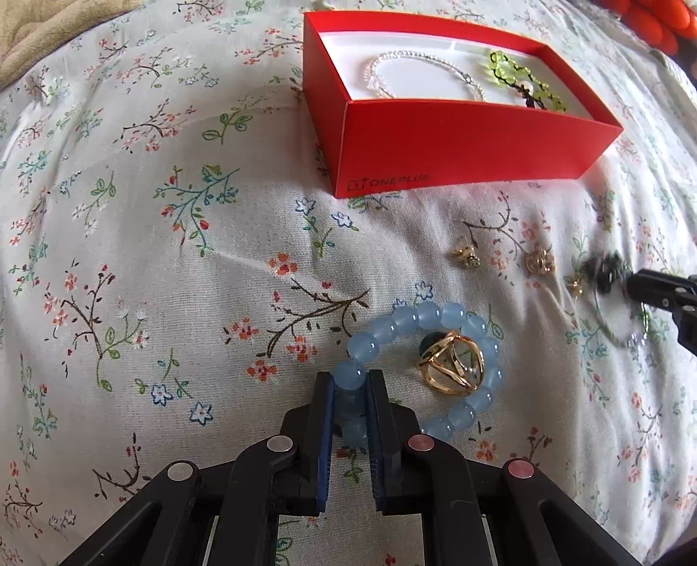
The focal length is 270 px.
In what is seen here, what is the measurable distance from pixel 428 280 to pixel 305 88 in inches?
5.31

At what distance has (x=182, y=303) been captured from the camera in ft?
0.418

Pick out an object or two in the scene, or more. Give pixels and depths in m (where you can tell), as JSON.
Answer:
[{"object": "clear bead bracelet", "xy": [418, 59]}, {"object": "red box", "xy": [458, 144], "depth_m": 0.130}, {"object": "pale blue bead bracelet", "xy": [440, 318]}, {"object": "gold cage ring", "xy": [453, 364]}, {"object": "green bead bracelet", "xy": [519, 74]}, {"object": "gold charm", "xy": [540, 261], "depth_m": 0.152}]

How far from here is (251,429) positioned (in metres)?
0.114

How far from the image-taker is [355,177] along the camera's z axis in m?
0.139

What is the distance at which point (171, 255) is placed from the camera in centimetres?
13.3

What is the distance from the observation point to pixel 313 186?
0.150 metres

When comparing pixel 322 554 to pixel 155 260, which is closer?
pixel 322 554

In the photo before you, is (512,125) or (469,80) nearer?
(512,125)

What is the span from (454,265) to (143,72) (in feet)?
0.922

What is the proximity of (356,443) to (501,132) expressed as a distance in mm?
150

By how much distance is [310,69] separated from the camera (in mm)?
141

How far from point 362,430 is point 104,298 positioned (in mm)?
136

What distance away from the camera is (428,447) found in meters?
0.073

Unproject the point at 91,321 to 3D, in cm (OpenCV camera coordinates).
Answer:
(-12.9, 1.5, 11.9)

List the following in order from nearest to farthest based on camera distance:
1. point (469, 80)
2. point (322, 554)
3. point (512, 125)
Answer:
1. point (322, 554)
2. point (512, 125)
3. point (469, 80)

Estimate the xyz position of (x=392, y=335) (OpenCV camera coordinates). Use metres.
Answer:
(0.017, 0.016, 0.119)

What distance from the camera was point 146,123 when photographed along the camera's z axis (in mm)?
156
